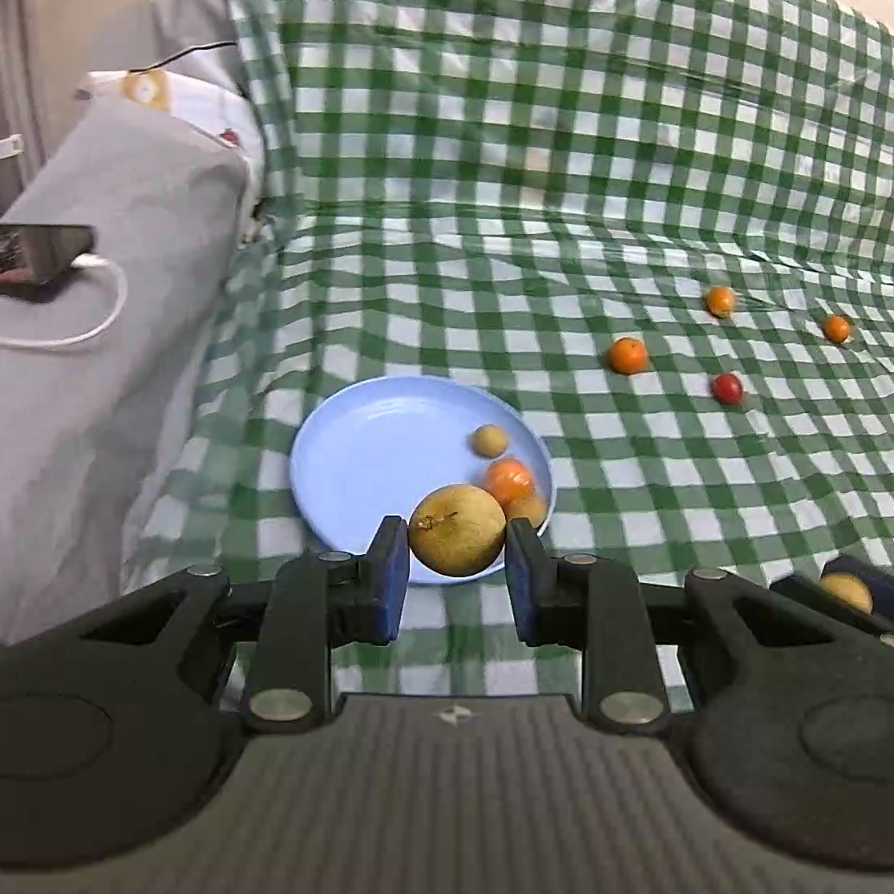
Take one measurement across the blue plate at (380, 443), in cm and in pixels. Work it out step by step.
True size ≈ 20.1 cm
Edge pixels: (290, 475), (543, 443)
Size in the image = √((543 − 290)² + (475 − 443)²) = 255 px
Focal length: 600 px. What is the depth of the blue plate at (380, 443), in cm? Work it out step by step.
Distance from the camera = focal length × true size / size in the image = 600 × 20.1 / 255 = 47.3 cm
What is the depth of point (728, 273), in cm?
75.2
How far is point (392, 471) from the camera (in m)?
0.461
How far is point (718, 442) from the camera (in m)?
0.540
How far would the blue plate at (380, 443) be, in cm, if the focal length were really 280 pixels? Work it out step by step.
Distance from the camera = focal length × true size / size in the image = 280 × 20.1 / 255 = 22.1 cm
